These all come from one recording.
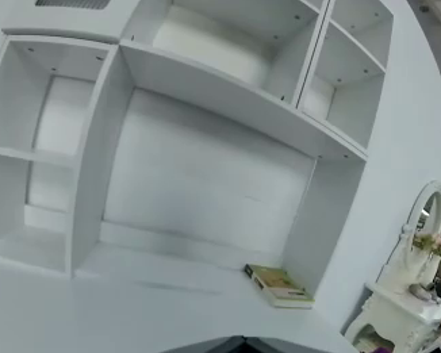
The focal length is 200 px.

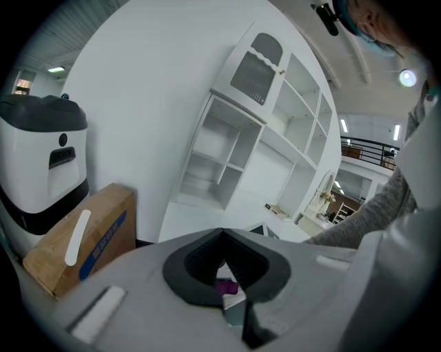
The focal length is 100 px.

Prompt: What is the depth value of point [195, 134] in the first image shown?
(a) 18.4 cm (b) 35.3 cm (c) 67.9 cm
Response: c

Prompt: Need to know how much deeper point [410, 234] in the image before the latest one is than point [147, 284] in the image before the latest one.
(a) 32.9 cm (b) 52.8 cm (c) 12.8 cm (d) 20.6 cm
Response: b

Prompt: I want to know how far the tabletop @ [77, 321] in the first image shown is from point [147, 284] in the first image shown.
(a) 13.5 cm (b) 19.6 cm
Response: b

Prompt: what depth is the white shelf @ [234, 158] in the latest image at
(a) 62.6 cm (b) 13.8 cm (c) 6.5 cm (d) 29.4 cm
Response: a

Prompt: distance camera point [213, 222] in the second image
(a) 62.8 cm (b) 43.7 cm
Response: b

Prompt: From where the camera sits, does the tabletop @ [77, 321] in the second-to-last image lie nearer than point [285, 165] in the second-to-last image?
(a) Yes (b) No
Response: a

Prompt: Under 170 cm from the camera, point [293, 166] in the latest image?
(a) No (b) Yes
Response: b

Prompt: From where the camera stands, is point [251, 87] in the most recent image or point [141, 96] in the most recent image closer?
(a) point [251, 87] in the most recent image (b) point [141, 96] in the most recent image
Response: a

